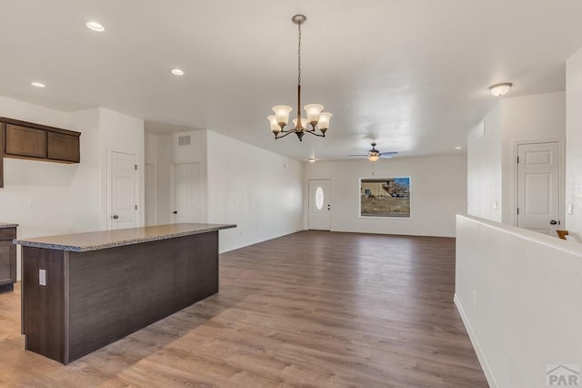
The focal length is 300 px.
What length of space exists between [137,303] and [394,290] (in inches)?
126

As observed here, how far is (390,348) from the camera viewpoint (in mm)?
2633

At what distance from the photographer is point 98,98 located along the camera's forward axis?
439 centimetres

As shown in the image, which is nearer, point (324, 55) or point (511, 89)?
point (324, 55)

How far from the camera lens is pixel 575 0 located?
7.16 ft

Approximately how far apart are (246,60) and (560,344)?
3.17 m

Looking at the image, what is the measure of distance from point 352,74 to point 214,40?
62.2 inches

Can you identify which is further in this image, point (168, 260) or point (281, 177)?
point (281, 177)

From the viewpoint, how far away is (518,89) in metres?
3.96

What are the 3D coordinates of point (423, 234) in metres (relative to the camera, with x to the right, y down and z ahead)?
(4.45, 1.36, 10.23)

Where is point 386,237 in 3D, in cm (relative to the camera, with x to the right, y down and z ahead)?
(307, 140, 983)

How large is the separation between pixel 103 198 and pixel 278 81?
3.42 meters

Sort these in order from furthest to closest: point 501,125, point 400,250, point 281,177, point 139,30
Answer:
point 281,177, point 400,250, point 501,125, point 139,30

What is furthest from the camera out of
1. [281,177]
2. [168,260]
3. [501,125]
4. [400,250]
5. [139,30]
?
[281,177]

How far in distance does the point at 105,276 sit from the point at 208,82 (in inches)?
96.3

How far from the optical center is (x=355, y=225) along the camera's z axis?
1110 centimetres

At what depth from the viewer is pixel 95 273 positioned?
103 inches

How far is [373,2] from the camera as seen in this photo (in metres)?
2.22

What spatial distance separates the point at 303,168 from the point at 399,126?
20.0 ft

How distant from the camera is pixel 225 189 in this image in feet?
23.1

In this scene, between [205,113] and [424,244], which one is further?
[424,244]

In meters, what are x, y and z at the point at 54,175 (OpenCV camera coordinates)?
(-3.87, -0.30, 4.96)

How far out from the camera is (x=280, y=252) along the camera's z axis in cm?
709
